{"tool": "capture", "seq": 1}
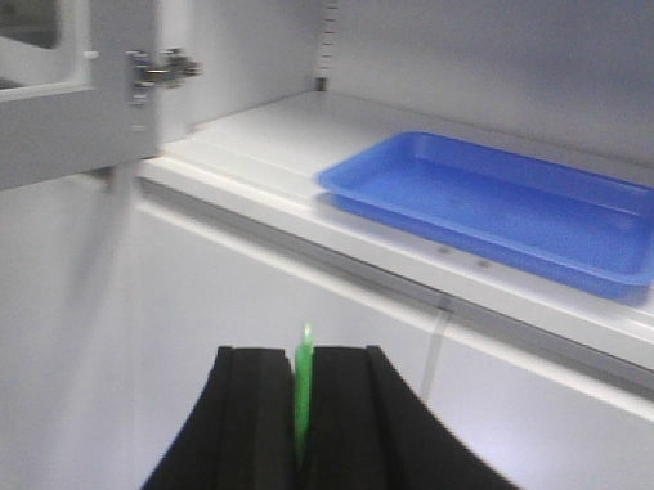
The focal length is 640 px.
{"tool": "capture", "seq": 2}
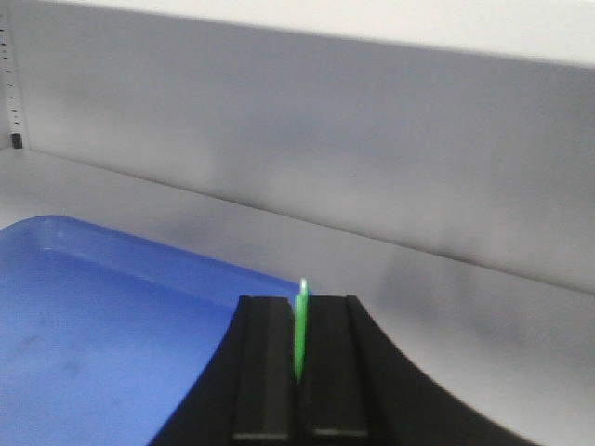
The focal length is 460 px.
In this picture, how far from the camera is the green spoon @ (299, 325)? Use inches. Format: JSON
{"answer_in": 4.0}
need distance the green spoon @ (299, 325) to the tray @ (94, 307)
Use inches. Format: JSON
{"answer_in": 14.1}
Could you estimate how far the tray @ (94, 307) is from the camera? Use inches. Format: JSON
{"answer_in": 15.9}
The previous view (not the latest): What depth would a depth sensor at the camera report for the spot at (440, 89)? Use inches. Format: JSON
{"answer_in": 39.9}
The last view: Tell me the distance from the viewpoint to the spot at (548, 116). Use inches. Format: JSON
{"answer_in": 17.8}
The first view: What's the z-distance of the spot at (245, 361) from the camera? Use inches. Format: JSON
{"answer_in": 4.5}
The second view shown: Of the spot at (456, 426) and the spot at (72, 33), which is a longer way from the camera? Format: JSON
{"answer": "spot at (72, 33)"}
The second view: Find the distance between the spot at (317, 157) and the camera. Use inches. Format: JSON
{"answer_in": 22.2}
